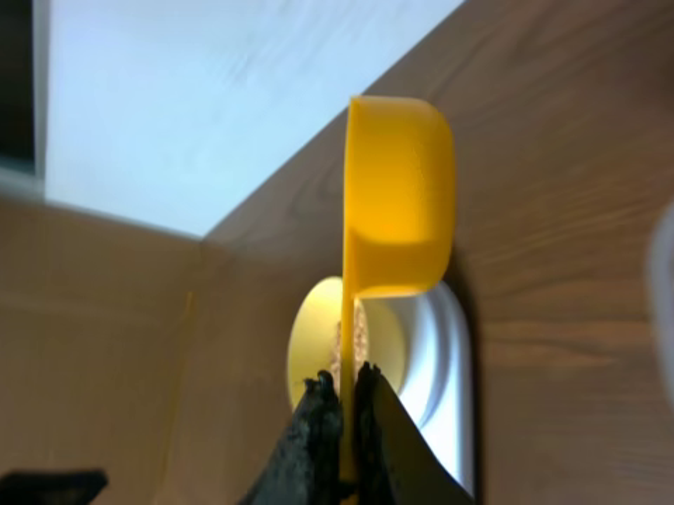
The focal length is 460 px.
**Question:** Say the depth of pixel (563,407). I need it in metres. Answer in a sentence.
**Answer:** The estimated depth of pixel (563,407) from the camera is 0.271m.

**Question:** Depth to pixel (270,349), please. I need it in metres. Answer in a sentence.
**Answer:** Pixel (270,349) has a depth from the camera of 0.641m.

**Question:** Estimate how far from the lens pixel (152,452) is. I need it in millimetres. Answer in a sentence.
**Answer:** Measured from the camera, pixel (152,452) is 960mm away.

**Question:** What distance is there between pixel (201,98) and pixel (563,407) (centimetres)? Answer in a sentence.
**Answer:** The direct distance between pixel (201,98) and pixel (563,407) works out to 55.2cm.

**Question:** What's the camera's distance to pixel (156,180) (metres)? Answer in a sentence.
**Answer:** The distance between the lens and pixel (156,180) is 0.854m.

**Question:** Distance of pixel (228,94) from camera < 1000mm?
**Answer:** yep

